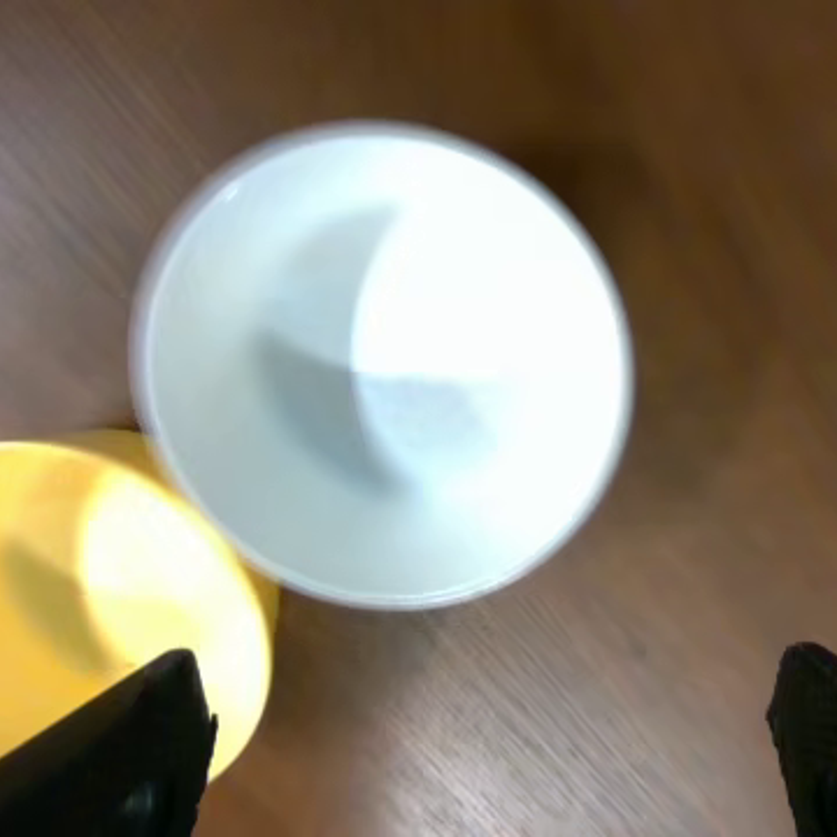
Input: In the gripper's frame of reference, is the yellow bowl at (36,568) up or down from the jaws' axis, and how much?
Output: down 8.0 cm
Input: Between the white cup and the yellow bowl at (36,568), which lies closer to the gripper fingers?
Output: white cup
